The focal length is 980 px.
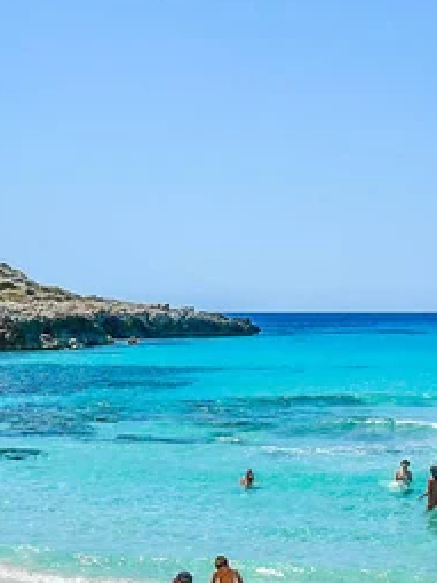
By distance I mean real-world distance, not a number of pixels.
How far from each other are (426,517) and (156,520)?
7566 mm

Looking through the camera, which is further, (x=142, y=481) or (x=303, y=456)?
(x=303, y=456)

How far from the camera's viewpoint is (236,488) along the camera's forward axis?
106 ft

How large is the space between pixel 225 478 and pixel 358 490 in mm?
4710

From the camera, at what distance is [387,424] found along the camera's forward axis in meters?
53.0

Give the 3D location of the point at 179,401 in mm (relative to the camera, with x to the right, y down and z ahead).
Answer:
(-2478, 7083, 63132)

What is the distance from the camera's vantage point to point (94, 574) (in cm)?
2138

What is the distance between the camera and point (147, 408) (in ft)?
192

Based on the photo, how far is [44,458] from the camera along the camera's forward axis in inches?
1512

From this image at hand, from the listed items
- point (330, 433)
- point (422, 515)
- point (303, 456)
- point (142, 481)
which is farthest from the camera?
point (330, 433)

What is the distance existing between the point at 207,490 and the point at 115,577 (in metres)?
10.9

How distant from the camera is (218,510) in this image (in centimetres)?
2857

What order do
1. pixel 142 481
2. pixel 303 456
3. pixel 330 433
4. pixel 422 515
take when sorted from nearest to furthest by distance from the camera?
pixel 422 515
pixel 142 481
pixel 303 456
pixel 330 433

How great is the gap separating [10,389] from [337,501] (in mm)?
38751

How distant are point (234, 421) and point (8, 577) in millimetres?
32513

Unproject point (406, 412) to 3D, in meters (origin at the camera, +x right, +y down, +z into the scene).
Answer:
(11.23, 7.39, 60.23)

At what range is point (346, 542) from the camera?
2465cm

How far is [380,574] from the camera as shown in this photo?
21.7 metres

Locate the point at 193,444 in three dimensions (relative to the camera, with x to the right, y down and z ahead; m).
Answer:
(-1.09, 6.84, 43.57)

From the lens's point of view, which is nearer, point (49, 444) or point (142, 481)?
point (142, 481)

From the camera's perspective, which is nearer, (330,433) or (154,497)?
(154,497)

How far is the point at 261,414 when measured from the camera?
187ft

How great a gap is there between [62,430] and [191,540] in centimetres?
2299
